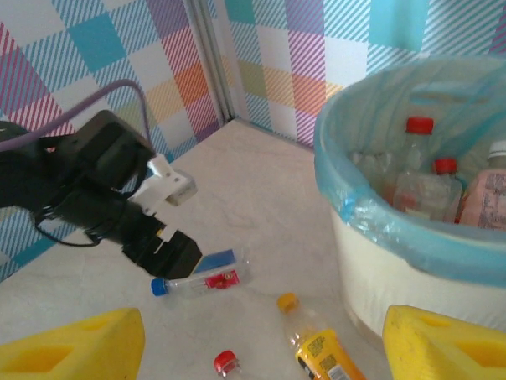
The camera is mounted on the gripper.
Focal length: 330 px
Query: where's the bottle at (320, 354) from the tool tip, lateral vertical and depth
No need to be exact.
Result: 75 millimetres to the right, 275 millimetres down, 210 millimetres forward.
Query: Along the approach vector, what's the offset from the TCP to the bin at (461, 272)? No need to be exact.
Result: Around 114 millimetres.
Query: What left-right shift would put the TCP in line with the bin at (461, 272)? No need to be exact.
Result: 139 millimetres to the right.
